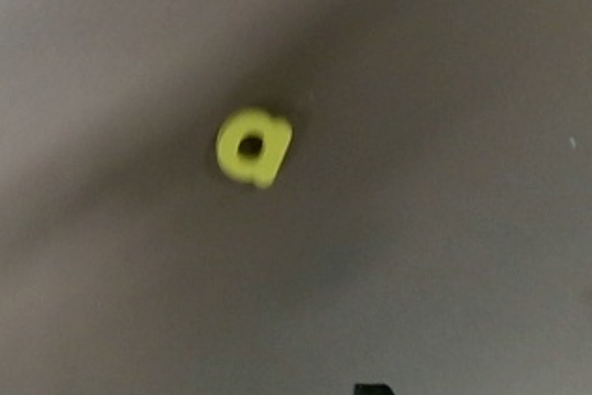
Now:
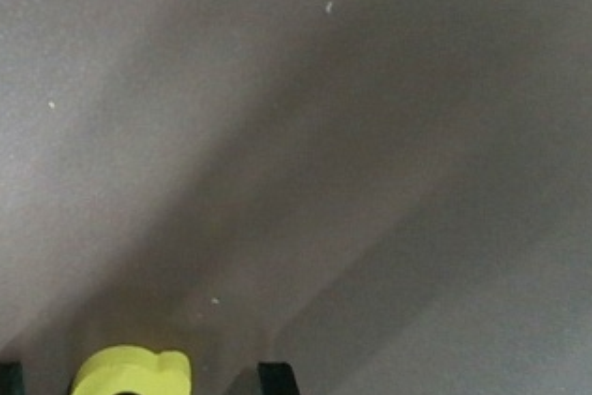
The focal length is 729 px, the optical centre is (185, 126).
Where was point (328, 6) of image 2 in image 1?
out of view
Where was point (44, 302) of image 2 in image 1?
[220, 76]
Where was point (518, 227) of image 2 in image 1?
[481, 93]
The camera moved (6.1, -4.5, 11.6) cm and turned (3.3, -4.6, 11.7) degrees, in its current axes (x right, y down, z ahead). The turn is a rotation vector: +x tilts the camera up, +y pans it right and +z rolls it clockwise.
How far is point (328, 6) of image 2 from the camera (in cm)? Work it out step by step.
In image 1: out of view, so can't triangulate
Depth by eye ≈ 14.5 cm
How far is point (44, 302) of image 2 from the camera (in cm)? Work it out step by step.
In image 1: (220, 76)
Lens distortion: small
Without the rotation = (220, 76) rotated by (-3.3, 4.6, -11.7) degrees = (272, 106)
Parallax in x = 272 - 44 = 228 px
Pixels from centre = 272 - 185 = 87 px
Depth = (focal length · move right - pixels from centre · move ahead) / parallax = (729 · 6.1 - 87 · 11.6) / 228 = (4446.9 - 1009.2) / 228 = 3437.7 / 228 = 15.1 cm
